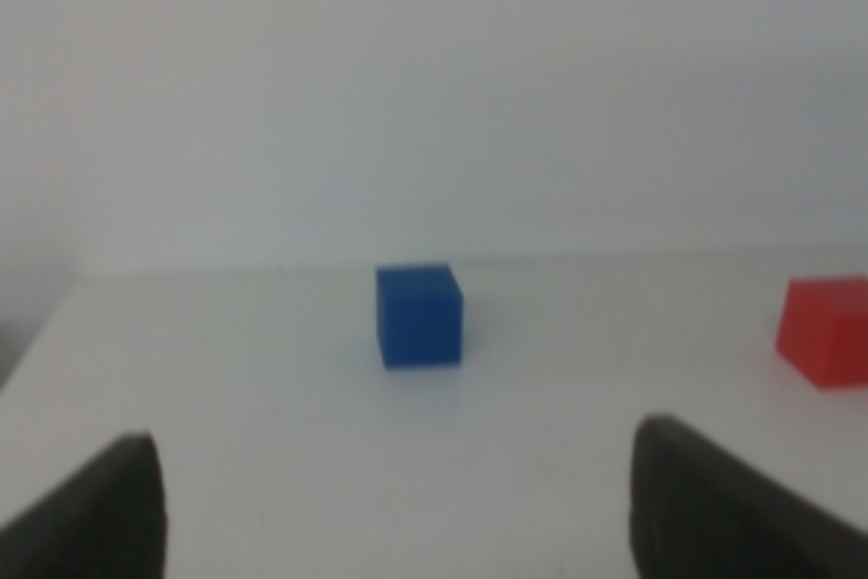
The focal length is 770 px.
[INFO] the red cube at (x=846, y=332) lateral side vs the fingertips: Right.
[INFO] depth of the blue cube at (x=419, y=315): 49 cm.
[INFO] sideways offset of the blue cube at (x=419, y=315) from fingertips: Right 2 cm.
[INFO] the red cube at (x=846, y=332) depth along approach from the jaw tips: 31 cm.
